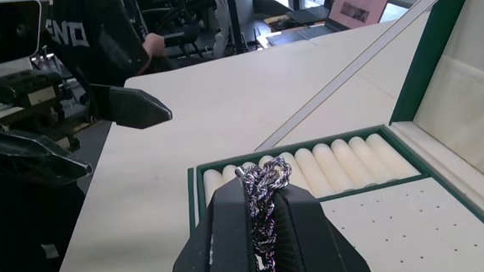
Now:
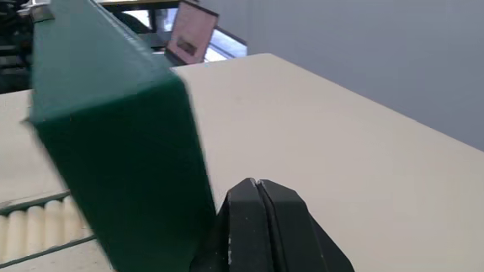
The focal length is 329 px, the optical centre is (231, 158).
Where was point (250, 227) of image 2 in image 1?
on the gripper
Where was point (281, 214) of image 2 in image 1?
on the gripper
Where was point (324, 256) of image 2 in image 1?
on the gripper
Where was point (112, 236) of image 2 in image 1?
on the gripper
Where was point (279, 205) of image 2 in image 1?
on the gripper
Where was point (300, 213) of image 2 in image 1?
on the gripper
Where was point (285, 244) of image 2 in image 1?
on the gripper
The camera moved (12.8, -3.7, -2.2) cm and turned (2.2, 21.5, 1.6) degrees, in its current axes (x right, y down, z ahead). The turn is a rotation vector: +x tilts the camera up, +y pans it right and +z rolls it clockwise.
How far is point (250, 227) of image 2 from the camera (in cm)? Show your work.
Same point in image 1: it moves with the camera, so can't triangulate
Depth by eye ≈ 6.8 cm
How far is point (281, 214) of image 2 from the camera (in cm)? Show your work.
Same point in image 1: it moves with the camera, so can't triangulate
Depth by eye ≈ 7.2 cm
